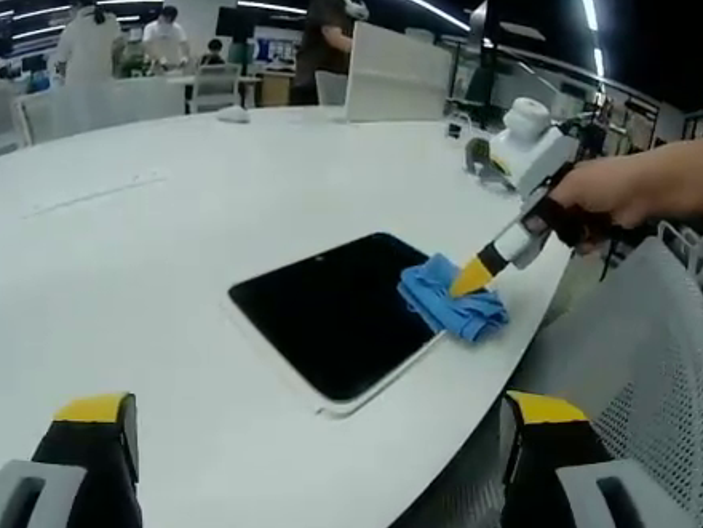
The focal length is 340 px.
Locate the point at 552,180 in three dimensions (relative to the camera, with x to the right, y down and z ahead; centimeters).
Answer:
(18.8, -7.7, 26.8)

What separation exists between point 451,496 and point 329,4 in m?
1.87

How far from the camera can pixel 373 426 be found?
22.2 centimetres

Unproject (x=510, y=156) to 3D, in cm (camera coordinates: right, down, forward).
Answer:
(14.9, -9.8, 27.8)

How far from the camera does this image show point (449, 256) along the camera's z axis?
0.44 metres

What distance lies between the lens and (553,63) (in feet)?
14.73

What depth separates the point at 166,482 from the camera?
0.15 meters

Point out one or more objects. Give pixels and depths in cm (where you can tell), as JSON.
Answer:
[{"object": "grey mesh chair", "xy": [662, 410]}, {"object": "cloth", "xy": [452, 301], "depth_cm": 32.0}, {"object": "mirror", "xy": [344, 311]}]

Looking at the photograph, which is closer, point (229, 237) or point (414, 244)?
point (229, 237)

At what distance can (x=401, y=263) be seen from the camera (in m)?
0.40

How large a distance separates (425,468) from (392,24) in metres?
6.13

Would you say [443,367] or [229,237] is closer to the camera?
[443,367]

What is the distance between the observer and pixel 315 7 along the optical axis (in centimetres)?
135.9

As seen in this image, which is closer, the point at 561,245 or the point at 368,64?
the point at 561,245

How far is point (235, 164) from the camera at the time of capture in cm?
64.2

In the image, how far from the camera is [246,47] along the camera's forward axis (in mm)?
3238

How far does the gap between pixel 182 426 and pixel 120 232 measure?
30.8 centimetres

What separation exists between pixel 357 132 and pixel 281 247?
748 mm
